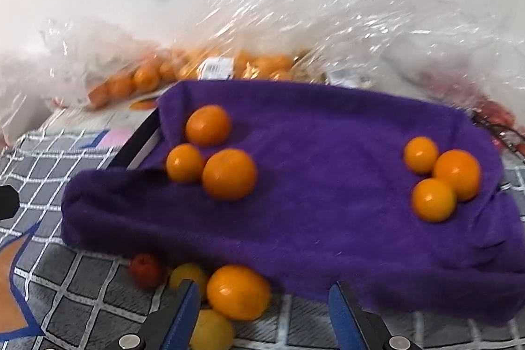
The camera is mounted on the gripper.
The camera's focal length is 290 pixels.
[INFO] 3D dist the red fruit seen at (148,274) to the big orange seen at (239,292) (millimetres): 63
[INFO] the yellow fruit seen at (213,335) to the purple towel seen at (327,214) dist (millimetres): 117
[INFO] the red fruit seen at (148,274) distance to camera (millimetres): 170
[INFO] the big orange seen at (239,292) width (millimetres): 35
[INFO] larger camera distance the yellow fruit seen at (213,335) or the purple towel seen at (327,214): purple towel
